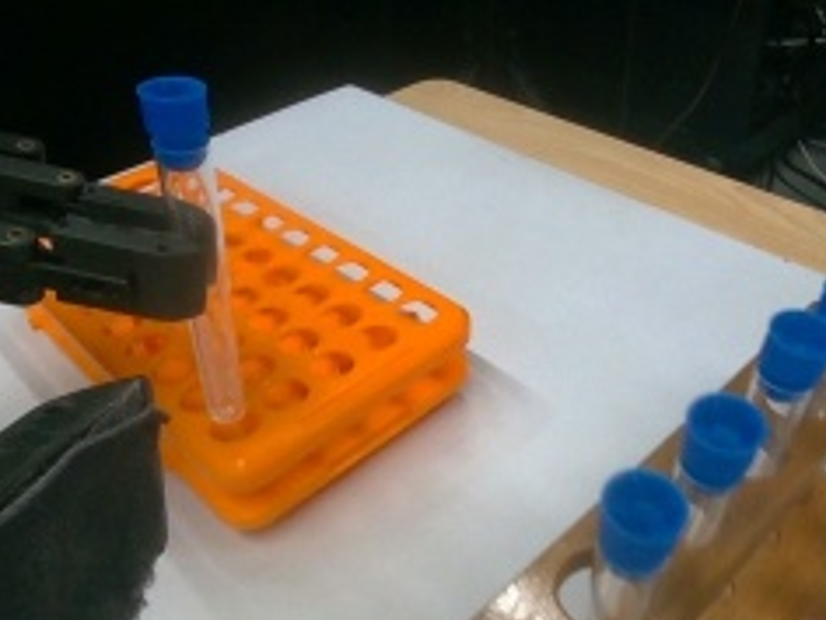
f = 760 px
From the camera's angle, does the blue-capped test tube at <173, 92> head right if it's pushed away from the cap at <726, 429>? no
If the blue-capped test tube at <173, 92> were moved halfway toward the cap at <726, 429>, would it then be right of the cap at <726, 429> in the camera's view? no
Trimming the image from the bottom edge upward, which of the cap at <726, 429> or the blue-capped test tube at <173, 92> stays visible longer? the blue-capped test tube
Sweeping upward from the bottom border of the picture, would the cap at <726, 429> be reached before the blue-capped test tube at <173, 92>? yes
